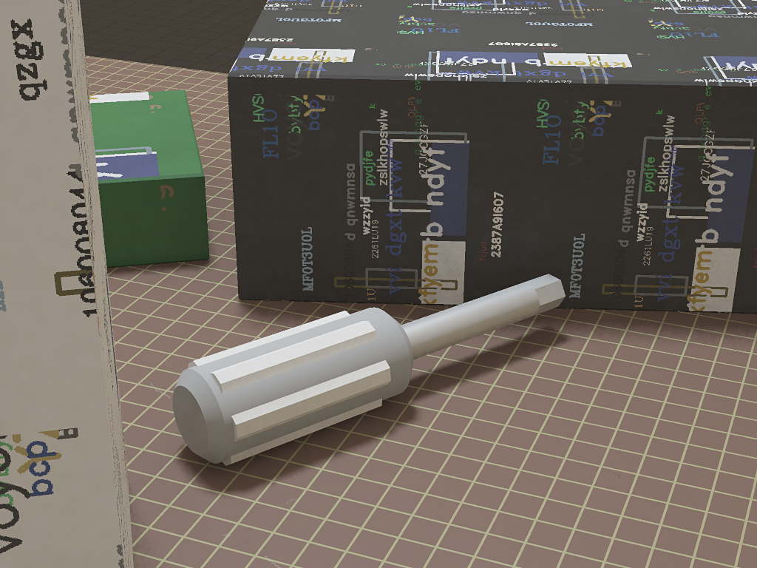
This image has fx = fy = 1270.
How far off is pixel x=548, y=62 from the screwdriver @ x=327, y=370? My estimate is 4 inches.
If I'm looking through this camera, how far away is the screwdriver @ x=327, y=370? I'd say 12 inches.
Along the viewing direction, how far away is pixel x=135, y=75? 22 inches.
what is distance of pixel x=70, y=438 to the camera It's about 7 inches away.
Who is nearer to the camera, pixel x=265, y=180 or pixel x=206, y=23? Pixel x=265, y=180 sits closer.
how far is pixel x=206, y=23 from pixel x=659, y=376 in real life Straight line: 117 inches.
What's the distance from my viewpoint to pixel x=659, y=376? It's 13 inches away.
